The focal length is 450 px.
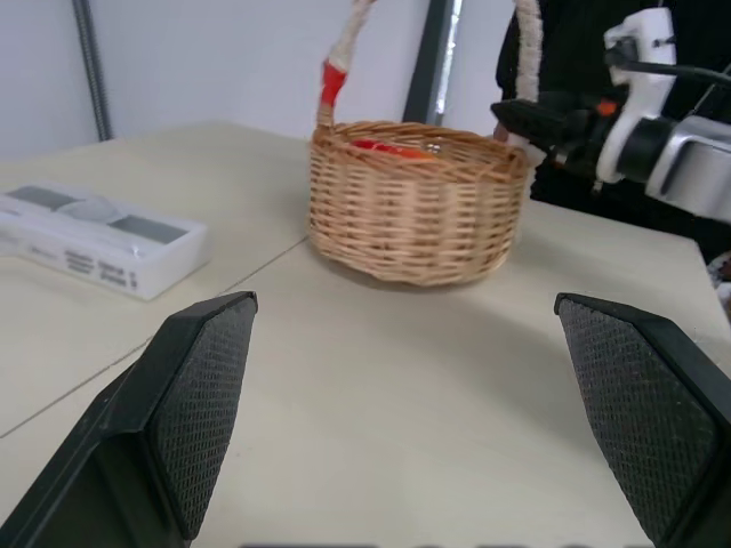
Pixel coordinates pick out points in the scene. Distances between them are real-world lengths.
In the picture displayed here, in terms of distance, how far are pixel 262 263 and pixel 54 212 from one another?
6.78 inches

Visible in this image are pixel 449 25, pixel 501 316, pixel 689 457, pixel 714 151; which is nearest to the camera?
pixel 689 457

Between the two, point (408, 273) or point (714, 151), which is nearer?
point (714, 151)

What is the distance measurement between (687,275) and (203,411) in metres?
0.545

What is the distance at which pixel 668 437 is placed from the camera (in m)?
0.065

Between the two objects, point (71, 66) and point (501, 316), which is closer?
point (501, 316)

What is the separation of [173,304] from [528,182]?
0.990ft

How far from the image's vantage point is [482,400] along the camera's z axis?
279mm

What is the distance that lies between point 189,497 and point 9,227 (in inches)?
15.60

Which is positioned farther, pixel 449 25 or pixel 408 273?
pixel 449 25

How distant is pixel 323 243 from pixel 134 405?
0.329 metres

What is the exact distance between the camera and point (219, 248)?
414 mm

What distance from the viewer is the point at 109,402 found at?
2.41 inches

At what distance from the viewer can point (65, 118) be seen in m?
0.846

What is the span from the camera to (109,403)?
2.41 inches

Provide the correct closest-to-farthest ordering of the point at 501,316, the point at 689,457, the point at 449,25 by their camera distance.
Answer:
the point at 689,457, the point at 501,316, the point at 449,25

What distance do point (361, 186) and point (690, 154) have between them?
218 mm

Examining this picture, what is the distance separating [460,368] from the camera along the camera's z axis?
304 mm

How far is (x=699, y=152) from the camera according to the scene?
282mm

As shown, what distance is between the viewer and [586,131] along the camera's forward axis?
1.079 ft

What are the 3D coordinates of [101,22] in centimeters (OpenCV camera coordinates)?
(-50.3, -48.0, 84.6)

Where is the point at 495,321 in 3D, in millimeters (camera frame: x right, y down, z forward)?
(102, 37, 356)

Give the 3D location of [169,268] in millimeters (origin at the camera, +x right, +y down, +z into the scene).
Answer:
(-153, -4, 351)
